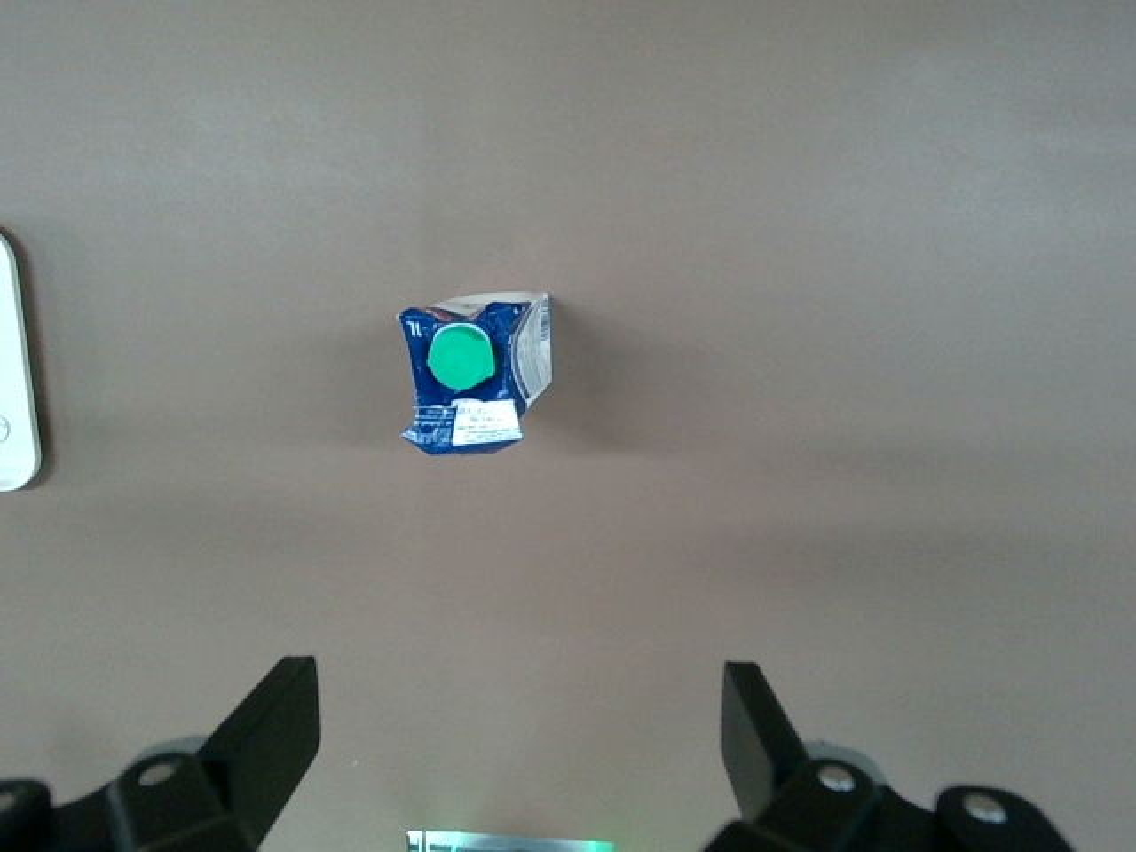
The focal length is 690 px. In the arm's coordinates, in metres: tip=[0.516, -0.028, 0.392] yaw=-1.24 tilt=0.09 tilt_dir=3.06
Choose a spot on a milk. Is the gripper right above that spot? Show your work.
Milk: pixel (478, 373)
Spot straight below the gripper: (572, 405)
Offset right in the picture ≈ -0.041 m
Offset up in the picture ≈ 0.050 m
Picture right, in the arm's axes = (cos(yaw), sin(yaw)) = (cos(-1.24), sin(-1.24)) = (0.325, -0.946)
Picture up, in the arm's axes = (-sin(yaw), cos(yaw)) = (0.946, 0.325)
Move = offset right * picture right + offset up * picture up = -0.041 * (0.325, -0.946) + 0.050 * (0.946, 0.325) = (0.034, 0.055) m
Goal = tip + move = (0.516, -0.028) + (0.034, 0.055) = (0.550, 0.027) m
Length of the move = sqrt(0.034^2 + 0.055^2) = 0.065 m
Lined up (within 0.02 m)? 0.065 >= 0.02, so no
